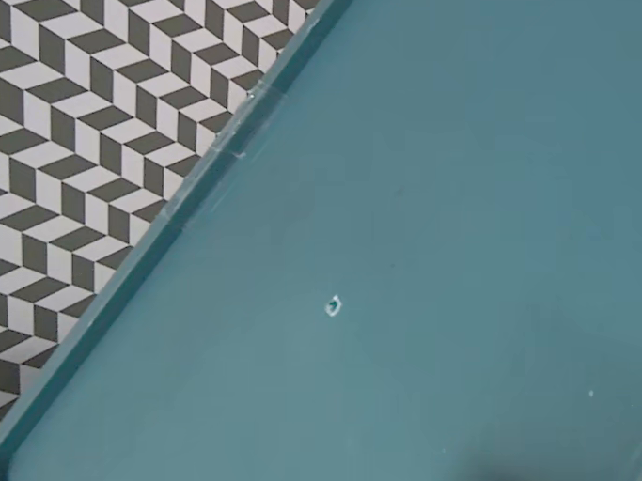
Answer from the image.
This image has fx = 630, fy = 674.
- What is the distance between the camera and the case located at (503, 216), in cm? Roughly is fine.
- 12 cm
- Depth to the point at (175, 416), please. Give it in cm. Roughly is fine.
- 18 cm
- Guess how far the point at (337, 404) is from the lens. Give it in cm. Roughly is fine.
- 14 cm
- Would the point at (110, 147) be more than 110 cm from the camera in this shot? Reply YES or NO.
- NO
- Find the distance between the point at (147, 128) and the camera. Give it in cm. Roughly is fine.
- 75 cm
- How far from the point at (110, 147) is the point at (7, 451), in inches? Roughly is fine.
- 21 in
